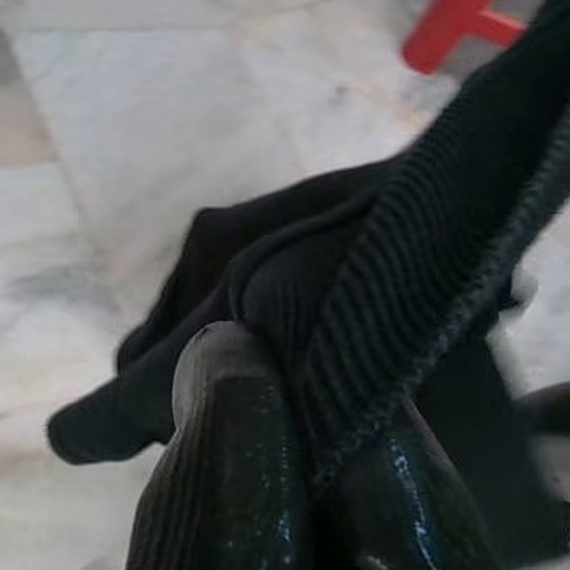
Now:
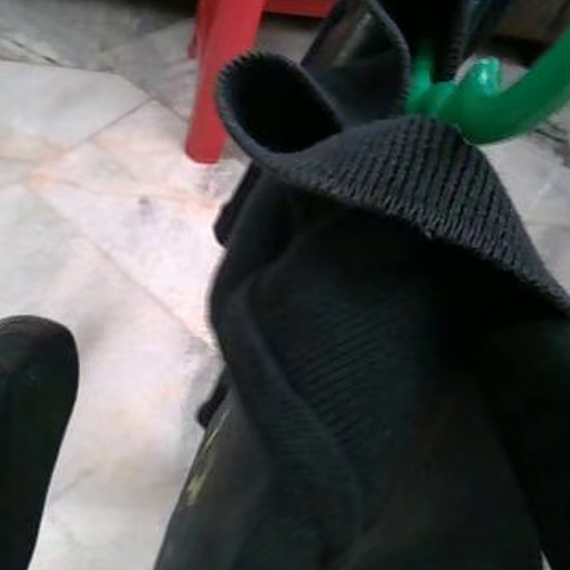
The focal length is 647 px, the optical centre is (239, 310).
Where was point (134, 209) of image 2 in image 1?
[327, 96]
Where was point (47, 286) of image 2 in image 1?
[215, 144]
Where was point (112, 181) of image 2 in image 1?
[314, 58]
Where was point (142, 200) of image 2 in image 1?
[339, 89]
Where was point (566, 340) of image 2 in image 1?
on the gripper
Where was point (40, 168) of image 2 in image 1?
[248, 21]
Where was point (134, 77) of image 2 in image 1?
out of view
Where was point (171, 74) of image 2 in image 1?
out of view
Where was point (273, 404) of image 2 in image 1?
on the gripper
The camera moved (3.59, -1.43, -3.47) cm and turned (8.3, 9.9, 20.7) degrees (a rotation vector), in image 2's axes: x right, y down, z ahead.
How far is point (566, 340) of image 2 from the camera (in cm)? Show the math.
In image 1: it moves with the camera, so can't triangulate
Depth ≈ 8.0 cm
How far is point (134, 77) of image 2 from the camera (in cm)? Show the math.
In image 1: out of view, so can't triangulate
Depth ≈ 123.9 cm
